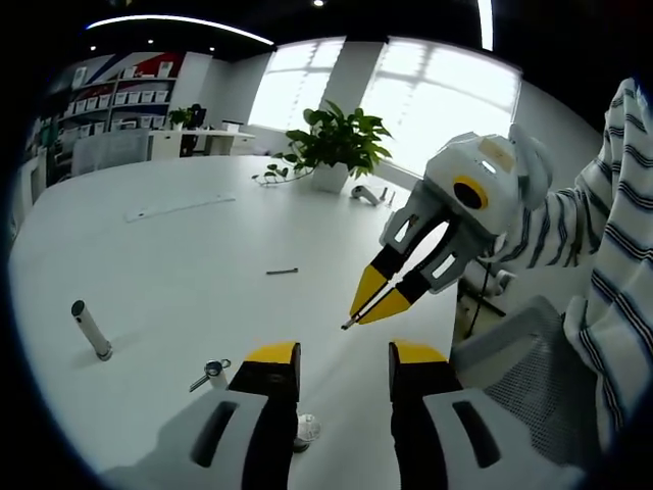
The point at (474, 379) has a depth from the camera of 211 mm.
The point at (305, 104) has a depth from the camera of 2656 mm.
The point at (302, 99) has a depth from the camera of 2653 mm.
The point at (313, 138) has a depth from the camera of 690 mm.
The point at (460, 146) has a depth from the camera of 102 mm.
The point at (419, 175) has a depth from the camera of 2138 mm.
